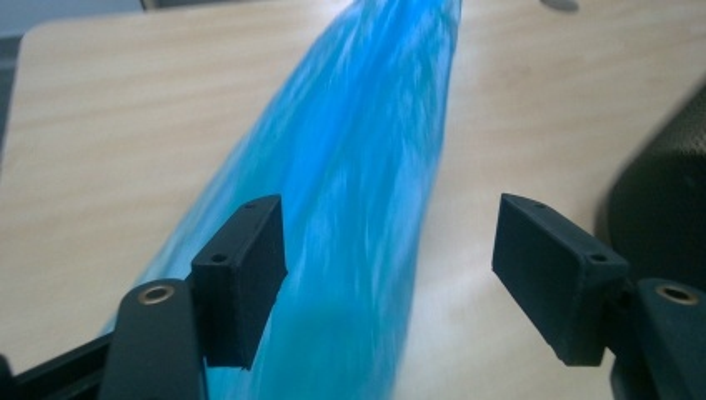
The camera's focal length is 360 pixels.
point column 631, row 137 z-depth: 299mm
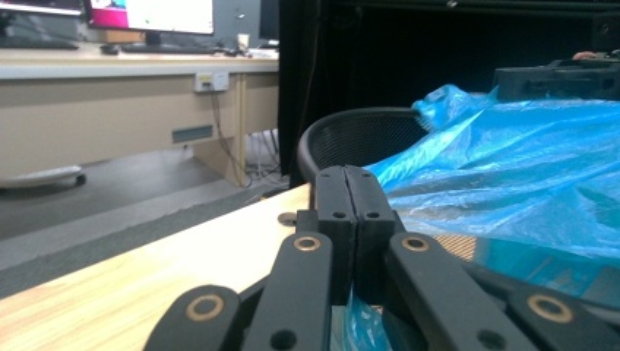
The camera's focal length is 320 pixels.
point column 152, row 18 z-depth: 1600mm
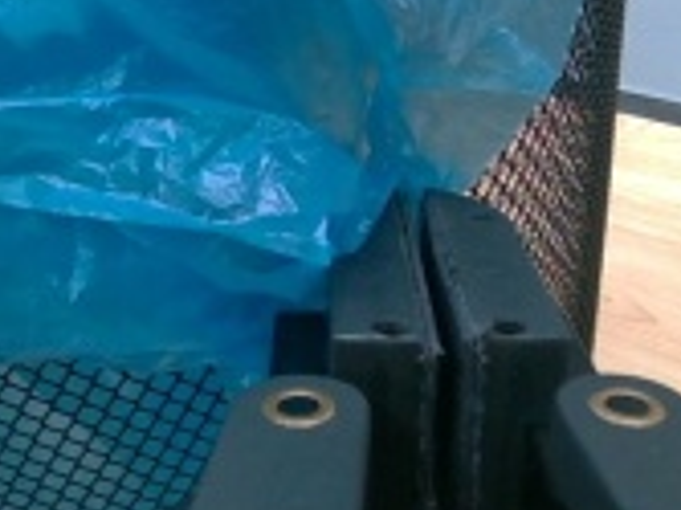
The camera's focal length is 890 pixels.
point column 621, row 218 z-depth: 501mm
